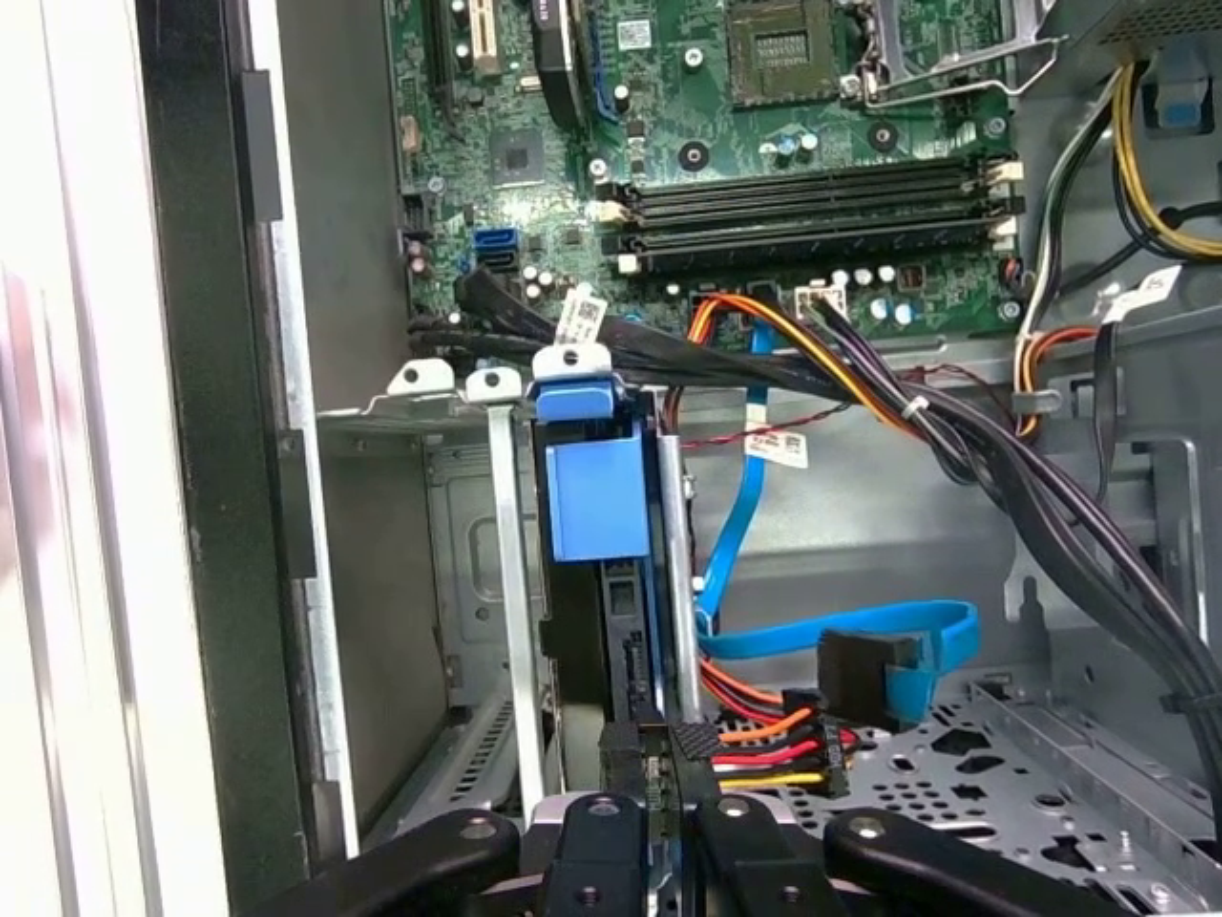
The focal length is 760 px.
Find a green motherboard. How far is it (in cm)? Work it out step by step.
Location: (707, 153)
Endpoints: (401, 169), (995, 169)
Span in the image = 995 - 401 = 594 px
Actual span ≈ 23.2 cm
Distance = focal length * actual span / span in the image = 760 * 23.2 / 594 = 29.7 cm
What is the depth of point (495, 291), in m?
0.253
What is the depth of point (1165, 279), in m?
0.223
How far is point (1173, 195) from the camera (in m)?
0.304
